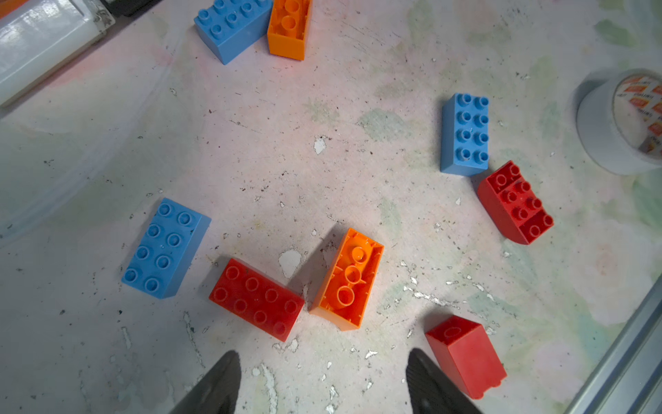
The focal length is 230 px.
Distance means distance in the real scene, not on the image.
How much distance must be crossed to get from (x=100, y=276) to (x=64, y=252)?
0.033 metres

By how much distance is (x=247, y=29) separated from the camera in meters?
0.200

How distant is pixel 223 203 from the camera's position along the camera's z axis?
19.5 centimetres

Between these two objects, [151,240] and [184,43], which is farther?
[184,43]

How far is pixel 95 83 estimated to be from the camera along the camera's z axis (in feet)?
0.652

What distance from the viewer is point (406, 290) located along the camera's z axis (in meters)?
0.199

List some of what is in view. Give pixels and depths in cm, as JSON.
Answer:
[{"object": "blue lego", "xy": [164, 247], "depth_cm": 16.9}, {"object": "red lego", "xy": [256, 299], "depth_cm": 16.9}, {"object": "upside-down orange lego", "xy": [347, 280], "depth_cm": 16.8}]

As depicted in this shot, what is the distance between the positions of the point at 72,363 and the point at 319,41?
320 mm

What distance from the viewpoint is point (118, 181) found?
190 millimetres

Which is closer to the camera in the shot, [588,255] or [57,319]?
[57,319]

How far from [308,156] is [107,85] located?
18.1 cm

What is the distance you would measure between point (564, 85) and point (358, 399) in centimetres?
35.3

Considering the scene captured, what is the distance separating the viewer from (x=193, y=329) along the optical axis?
18.0 cm

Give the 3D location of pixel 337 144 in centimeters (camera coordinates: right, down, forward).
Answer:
(1.2, -6.5, 21.0)

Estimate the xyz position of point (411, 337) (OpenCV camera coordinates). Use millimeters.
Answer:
(74, 91, 195)

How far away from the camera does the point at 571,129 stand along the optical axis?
0.775 feet

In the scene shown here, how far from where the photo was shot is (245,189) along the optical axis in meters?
0.198

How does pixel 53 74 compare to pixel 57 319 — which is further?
pixel 53 74
